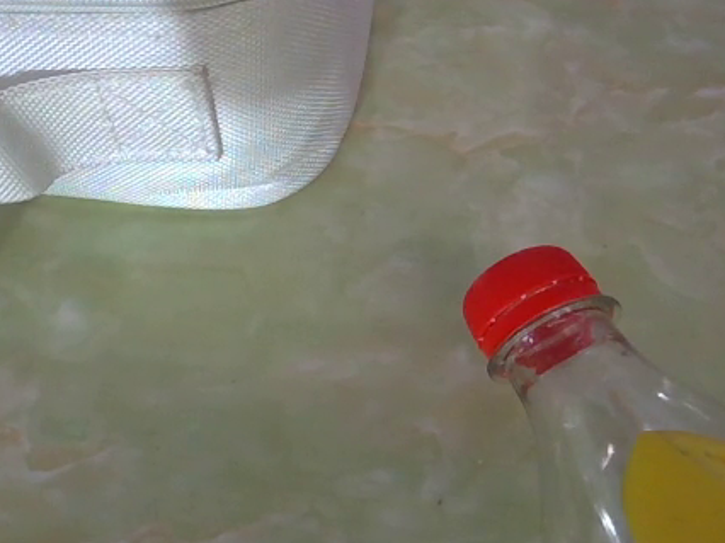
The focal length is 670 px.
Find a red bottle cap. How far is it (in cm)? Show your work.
Position in the image: (533, 281)
Opposite edges: (468, 325), (578, 260)
Span in the image = sqrt((578 - 468)^2 + (325 - 260)^2) = 128 px
Physical span: about 2.9 cm
Depth = focal length * physical span / span in the image = 670 * 2.9 / 128 = 15.2 cm
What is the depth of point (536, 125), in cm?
24.4
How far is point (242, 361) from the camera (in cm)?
18.8
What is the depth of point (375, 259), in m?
0.21
